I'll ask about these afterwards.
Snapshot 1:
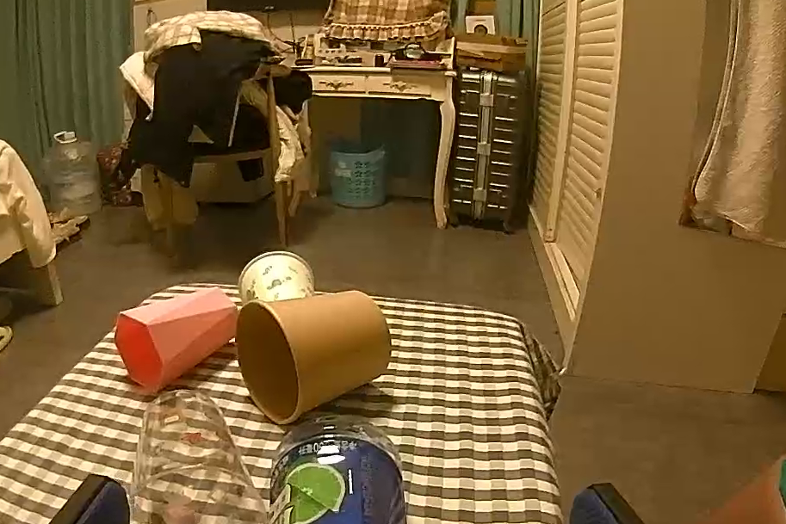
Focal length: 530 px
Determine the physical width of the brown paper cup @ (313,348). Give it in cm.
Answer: 7.5
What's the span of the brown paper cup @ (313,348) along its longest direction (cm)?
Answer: 11.6
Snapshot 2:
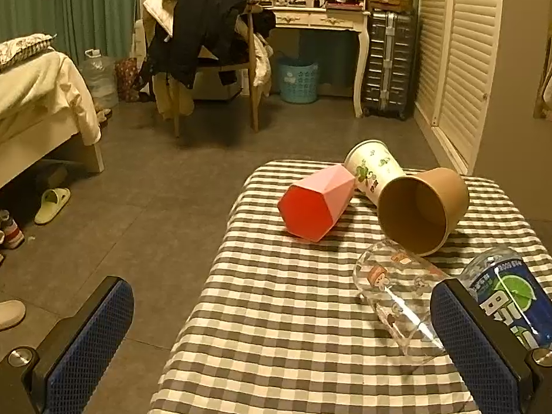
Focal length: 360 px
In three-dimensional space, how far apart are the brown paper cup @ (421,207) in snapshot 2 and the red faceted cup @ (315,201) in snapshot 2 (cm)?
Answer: 12.3
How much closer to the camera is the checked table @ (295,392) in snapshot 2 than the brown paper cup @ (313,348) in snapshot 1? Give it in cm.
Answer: 11.8
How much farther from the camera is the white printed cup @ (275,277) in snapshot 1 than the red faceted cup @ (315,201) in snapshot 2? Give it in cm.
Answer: 8.1
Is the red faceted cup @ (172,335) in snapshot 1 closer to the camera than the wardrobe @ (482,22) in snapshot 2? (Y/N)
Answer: Y.
